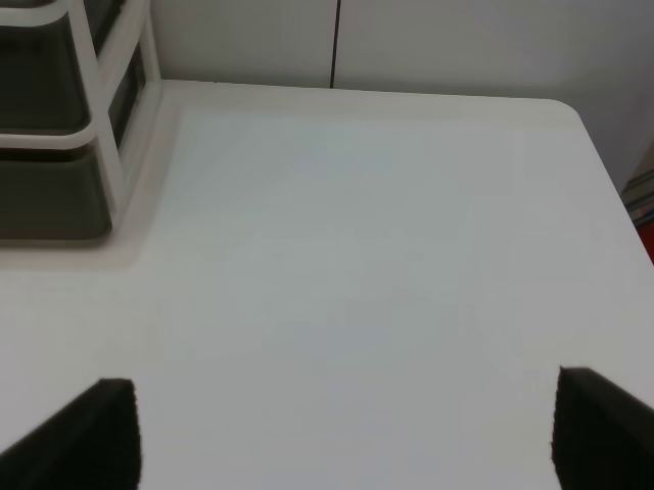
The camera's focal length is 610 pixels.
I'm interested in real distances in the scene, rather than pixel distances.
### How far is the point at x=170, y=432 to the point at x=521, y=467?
Somewhere around 20.6 cm.

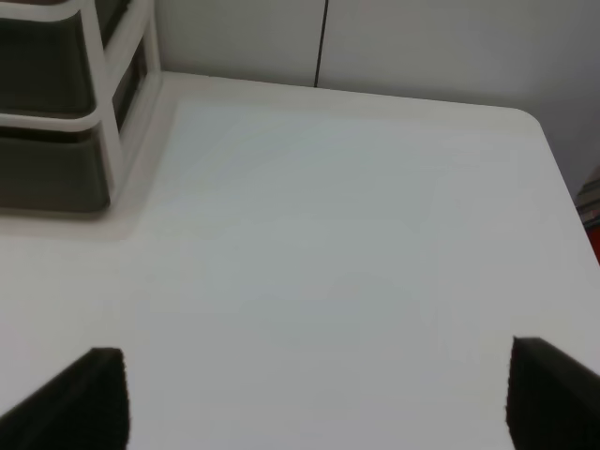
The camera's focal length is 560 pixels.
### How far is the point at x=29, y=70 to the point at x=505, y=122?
Somewhere around 46.4 cm.

